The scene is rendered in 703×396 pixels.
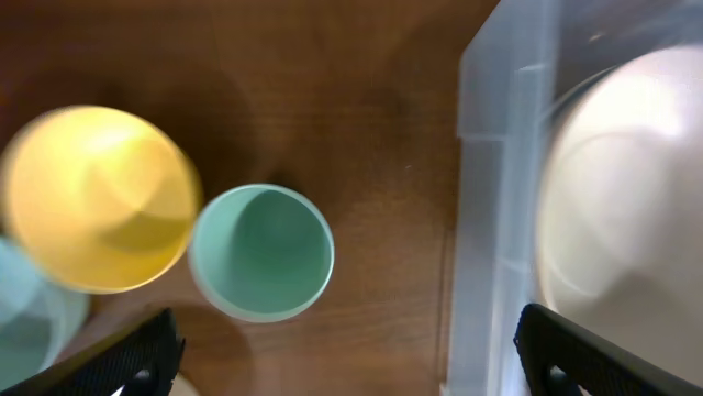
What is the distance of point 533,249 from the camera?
267 millimetres

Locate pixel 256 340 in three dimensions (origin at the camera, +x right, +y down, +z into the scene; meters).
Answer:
(-0.078, 0.115, 0.290)

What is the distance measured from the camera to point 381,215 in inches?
11.18

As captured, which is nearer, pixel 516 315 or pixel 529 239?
pixel 529 239

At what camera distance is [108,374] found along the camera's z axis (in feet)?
0.223

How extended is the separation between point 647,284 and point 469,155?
0.163 metres

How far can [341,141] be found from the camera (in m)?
0.278

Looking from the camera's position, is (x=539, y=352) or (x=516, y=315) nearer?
(x=539, y=352)

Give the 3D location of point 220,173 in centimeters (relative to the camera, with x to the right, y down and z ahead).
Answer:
(-10.3, -2.0, 27.7)

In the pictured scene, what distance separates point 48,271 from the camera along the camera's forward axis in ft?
0.759

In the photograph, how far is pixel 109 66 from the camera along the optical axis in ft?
0.876

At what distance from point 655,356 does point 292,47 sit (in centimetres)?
33.1

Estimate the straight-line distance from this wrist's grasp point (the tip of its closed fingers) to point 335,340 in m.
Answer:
0.214

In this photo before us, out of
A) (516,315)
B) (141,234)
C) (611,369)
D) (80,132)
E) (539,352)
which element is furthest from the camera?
(516,315)

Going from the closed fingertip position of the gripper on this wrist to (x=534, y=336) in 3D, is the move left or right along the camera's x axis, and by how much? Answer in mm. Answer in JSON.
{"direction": "right", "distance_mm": 46}

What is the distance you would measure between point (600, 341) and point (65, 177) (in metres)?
0.322

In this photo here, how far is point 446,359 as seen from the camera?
0.973 ft

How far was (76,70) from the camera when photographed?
266mm

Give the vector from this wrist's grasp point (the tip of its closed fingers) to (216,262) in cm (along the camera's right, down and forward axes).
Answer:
(-8.2, 0.5, 12.3)

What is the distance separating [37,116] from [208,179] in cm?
13.6

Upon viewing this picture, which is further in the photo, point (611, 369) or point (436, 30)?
point (436, 30)

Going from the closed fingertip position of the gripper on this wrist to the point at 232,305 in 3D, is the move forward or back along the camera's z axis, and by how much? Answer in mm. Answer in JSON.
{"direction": "forward", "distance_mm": 106}

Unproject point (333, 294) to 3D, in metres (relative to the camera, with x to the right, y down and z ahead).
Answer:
(-0.016, 0.077, 0.288)

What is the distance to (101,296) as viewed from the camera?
0.925ft

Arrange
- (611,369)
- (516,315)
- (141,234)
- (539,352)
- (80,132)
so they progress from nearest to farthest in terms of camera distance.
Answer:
(611,369) < (539,352) < (80,132) < (141,234) < (516,315)

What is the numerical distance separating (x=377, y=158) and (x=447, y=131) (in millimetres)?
59

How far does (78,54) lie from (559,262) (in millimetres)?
396
